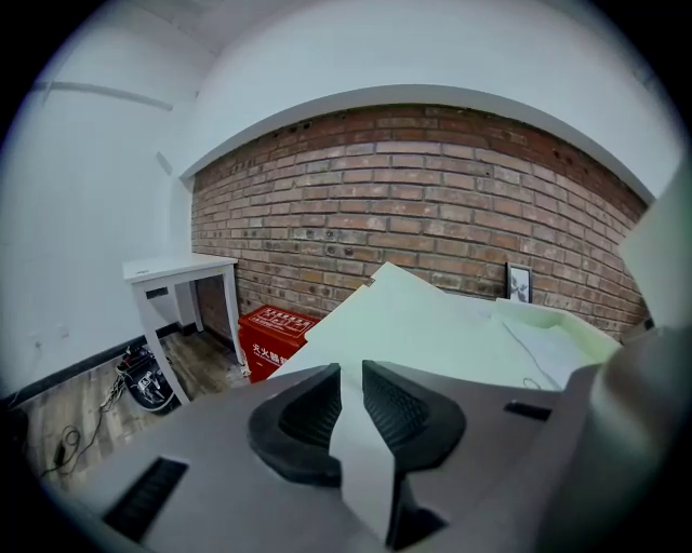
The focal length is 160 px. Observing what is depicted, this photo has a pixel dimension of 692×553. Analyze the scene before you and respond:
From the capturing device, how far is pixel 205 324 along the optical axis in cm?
120.2

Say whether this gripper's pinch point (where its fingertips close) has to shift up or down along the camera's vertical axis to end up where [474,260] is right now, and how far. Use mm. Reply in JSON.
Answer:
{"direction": "up", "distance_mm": 114}

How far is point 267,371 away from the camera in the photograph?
631 millimetres

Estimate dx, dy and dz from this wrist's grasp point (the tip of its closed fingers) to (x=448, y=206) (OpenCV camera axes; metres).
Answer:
(0.323, -0.294, 0.360)

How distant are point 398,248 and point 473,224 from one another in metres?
0.27

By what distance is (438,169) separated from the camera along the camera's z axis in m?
0.45

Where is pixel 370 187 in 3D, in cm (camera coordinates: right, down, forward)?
(7.9, -33.4, 54.5)

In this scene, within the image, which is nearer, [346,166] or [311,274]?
[346,166]

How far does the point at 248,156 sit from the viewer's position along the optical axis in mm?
713

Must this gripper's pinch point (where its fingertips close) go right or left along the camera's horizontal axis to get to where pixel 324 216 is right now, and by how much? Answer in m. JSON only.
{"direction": "left", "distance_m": 0.102}

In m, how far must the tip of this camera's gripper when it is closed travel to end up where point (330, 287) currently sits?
0.57

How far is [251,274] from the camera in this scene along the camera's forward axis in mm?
826

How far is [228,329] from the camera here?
1.04 metres

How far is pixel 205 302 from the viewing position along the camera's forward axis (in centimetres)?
112.2

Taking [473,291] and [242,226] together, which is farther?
[242,226]

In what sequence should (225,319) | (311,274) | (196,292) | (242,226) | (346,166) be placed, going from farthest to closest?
(196,292)
(225,319)
(242,226)
(311,274)
(346,166)

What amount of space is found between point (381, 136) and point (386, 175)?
167mm

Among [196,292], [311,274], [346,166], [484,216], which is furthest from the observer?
[196,292]

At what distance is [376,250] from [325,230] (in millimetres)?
218

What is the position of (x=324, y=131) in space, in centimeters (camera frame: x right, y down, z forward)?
(-10.1, -63.3, 55.3)

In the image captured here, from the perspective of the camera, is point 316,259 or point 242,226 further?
point 242,226

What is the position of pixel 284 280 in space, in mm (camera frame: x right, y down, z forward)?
(-303, 7, 746)

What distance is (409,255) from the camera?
21.40 inches

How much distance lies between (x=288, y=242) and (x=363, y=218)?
14.10 inches

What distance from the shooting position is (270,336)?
1.862 feet

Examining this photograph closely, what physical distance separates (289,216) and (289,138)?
398 millimetres

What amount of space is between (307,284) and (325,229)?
0.25 metres
